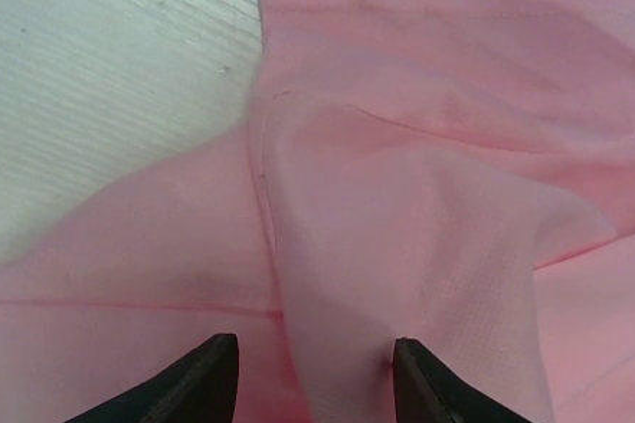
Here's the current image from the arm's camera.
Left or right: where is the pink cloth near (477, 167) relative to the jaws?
Right, that's it.
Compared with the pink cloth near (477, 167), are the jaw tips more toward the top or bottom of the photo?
The jaw tips are closer to the bottom edge than the pink cloth near (477, 167).
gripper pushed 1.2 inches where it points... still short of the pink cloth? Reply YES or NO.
YES
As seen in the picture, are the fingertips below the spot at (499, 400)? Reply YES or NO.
NO.
